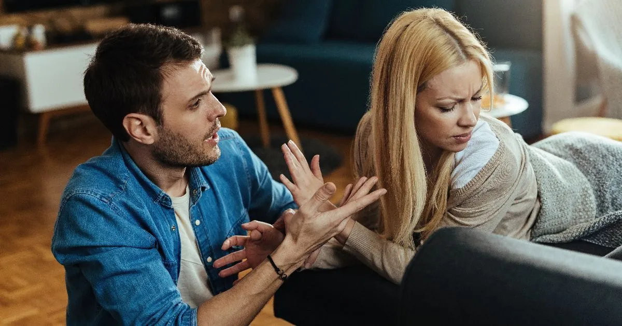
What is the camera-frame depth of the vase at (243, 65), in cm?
405.1
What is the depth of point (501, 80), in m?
3.076
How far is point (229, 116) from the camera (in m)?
4.617
